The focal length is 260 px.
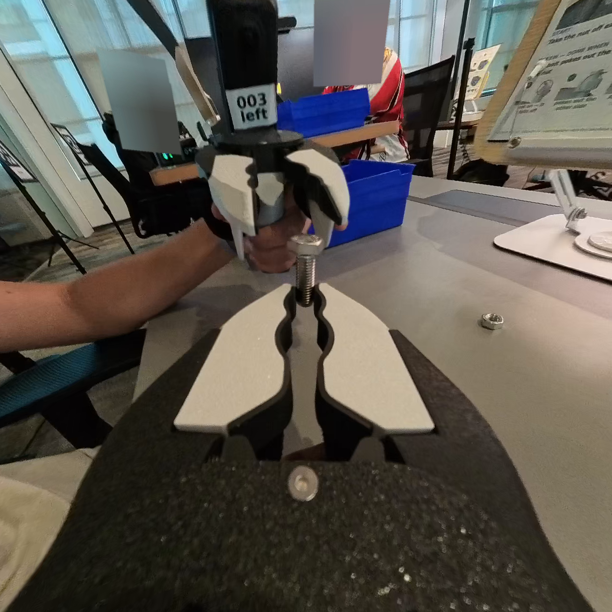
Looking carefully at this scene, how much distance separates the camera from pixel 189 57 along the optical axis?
287.9 cm

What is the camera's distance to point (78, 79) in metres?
3.541

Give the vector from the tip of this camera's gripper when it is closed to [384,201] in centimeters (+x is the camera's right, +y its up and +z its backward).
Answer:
(13.7, 17.2, -30.4)

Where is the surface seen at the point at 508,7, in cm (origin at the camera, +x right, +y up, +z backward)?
(360.8, 531.4, -456.6)

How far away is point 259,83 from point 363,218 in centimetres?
28.8

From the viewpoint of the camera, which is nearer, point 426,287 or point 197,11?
point 426,287

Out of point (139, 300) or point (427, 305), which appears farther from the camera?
point (139, 300)

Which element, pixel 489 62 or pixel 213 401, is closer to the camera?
pixel 213 401

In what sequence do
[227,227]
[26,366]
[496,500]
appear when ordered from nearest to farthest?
[496,500], [227,227], [26,366]

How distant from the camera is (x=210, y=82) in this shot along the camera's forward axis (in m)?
3.019

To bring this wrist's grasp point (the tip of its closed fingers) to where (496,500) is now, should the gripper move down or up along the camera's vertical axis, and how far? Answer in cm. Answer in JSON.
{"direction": "down", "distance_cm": 4.8}

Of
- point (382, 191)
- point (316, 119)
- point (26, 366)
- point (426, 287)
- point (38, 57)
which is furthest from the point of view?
point (38, 57)

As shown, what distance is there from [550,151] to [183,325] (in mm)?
459

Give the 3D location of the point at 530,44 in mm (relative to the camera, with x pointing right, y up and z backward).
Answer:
(263, 307, -301)

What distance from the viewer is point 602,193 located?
2041 millimetres

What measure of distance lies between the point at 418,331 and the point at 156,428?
0.825 feet

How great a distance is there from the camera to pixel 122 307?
333mm

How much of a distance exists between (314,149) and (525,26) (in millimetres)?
7718

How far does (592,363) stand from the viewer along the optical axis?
205mm

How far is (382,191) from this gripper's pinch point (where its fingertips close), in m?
0.366

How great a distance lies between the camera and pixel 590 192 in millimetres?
2043

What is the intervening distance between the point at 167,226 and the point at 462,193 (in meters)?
2.082

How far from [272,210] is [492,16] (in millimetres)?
7556

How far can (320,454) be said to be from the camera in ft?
0.595

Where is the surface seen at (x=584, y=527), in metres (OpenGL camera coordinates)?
(0.143, -0.114, -0.132)

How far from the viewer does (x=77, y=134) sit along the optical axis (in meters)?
3.763

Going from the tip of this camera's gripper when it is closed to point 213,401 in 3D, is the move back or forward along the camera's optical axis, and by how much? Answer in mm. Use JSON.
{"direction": "back", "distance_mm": 75}
